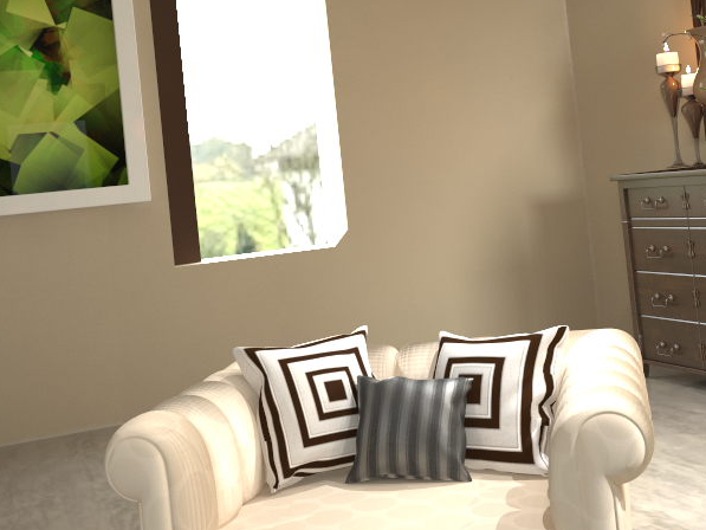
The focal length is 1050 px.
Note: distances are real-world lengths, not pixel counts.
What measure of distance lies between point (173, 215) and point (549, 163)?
6.03ft

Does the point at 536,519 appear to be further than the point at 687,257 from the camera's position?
No

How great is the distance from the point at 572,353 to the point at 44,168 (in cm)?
281

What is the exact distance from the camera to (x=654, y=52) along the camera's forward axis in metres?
4.50

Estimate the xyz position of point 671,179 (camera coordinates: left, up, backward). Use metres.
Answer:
(-1.18, 0.32, -3.83)

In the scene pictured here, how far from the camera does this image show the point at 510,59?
4982 mm

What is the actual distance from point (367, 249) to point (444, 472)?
293cm

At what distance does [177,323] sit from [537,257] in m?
1.76

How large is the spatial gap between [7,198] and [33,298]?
42cm

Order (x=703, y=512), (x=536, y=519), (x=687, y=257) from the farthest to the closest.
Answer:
(x=687, y=257) > (x=703, y=512) > (x=536, y=519)

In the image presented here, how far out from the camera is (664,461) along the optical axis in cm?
306

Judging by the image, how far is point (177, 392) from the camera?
176 inches

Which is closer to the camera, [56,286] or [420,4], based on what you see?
[56,286]

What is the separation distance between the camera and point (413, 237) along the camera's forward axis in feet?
15.8

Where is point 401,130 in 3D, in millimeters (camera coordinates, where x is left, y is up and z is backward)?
(-224, 618, -4791)

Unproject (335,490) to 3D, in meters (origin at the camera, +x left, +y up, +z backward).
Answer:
(0.03, -0.39, -1.88)

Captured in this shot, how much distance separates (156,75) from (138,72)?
0.20m

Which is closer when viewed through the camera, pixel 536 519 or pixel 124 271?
pixel 536 519

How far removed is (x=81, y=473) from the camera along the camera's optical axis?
367 centimetres

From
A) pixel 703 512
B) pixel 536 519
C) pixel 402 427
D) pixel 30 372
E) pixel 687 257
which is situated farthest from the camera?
pixel 30 372

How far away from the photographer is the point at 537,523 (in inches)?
64.0

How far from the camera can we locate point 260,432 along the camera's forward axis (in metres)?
1.95

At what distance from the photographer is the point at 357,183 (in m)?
4.72
